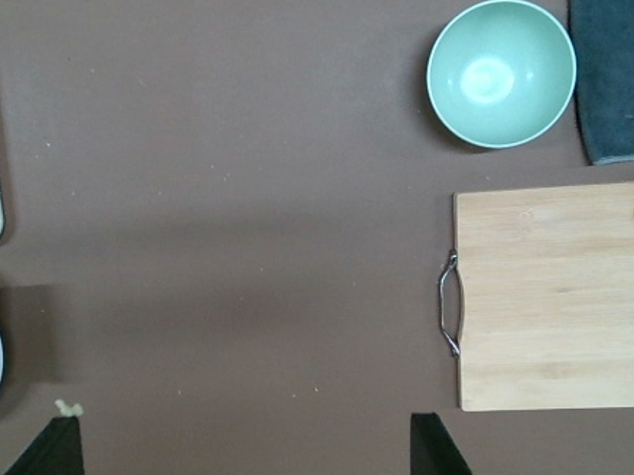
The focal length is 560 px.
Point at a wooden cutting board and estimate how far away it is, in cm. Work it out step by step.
Pixel: (585, 305)
Opposite edges: (598, 185), (604, 405)
Span in pixels = sqrt((604 - 598)**2 + (405 - 185)**2) = 220 px
Actual span ~ 23.4 cm
Distance = focal length * actual span / span in pixels = 560 * 23.4 / 220 = 59.6 cm
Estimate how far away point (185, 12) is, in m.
0.576
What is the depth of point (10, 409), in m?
0.662
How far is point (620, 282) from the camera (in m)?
0.566
